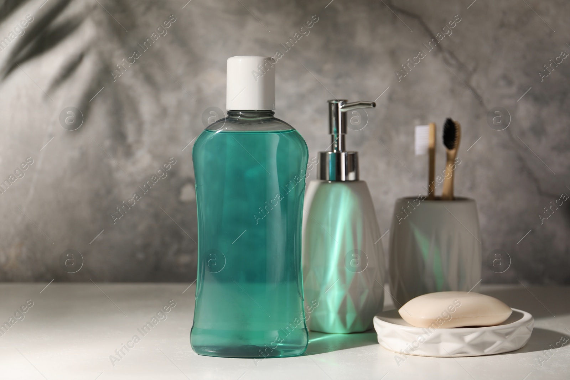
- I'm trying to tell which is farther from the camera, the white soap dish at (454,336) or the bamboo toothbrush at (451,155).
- The bamboo toothbrush
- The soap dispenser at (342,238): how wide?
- Roughly 62mm
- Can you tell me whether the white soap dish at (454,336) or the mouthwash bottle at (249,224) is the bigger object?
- The mouthwash bottle
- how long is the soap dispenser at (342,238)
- Roughly 188mm
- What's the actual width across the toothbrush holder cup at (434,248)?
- Roughly 83mm
